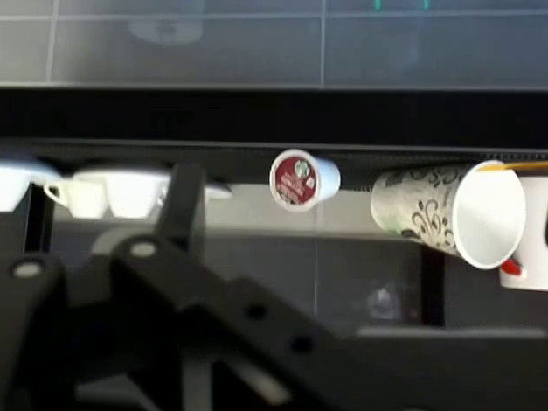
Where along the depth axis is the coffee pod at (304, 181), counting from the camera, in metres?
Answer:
0.512 metres.
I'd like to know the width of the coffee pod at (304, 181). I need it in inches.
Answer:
The coffee pod at (304, 181): about 2.2 inches.
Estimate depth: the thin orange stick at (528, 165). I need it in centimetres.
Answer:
51.3 centimetres or so.
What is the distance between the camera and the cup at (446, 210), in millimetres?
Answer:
Maybe 507 millimetres.
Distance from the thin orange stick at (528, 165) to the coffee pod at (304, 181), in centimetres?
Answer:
Looks like 18.0 centimetres.
